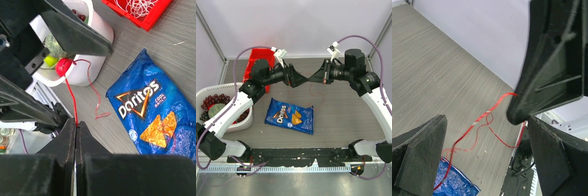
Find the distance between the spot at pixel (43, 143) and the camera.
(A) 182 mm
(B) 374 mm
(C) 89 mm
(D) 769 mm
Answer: (D)
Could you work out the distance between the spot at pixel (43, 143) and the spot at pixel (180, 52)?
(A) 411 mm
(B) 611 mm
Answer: (B)
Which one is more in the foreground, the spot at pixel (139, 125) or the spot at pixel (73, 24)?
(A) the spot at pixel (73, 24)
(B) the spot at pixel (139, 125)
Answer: (A)
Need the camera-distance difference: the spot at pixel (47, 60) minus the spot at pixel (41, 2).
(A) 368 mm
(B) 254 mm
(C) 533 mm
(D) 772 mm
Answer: (C)
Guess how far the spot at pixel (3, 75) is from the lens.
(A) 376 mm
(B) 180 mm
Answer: (B)
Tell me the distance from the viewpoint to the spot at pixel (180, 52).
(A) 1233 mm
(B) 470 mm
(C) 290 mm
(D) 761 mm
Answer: (B)
